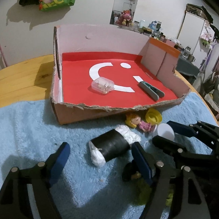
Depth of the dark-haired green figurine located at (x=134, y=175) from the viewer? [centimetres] 9.4 cm from the camera.
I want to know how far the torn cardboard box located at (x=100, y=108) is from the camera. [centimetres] Close to 10.8 cm.
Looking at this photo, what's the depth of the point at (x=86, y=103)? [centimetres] About 15.6 cm.
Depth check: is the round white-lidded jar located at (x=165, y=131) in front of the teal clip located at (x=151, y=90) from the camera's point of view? yes
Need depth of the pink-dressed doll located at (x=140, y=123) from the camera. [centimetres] Somewhere near 14.8 cm.
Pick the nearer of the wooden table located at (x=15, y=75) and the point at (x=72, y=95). The point at (x=72, y=95) is closest.
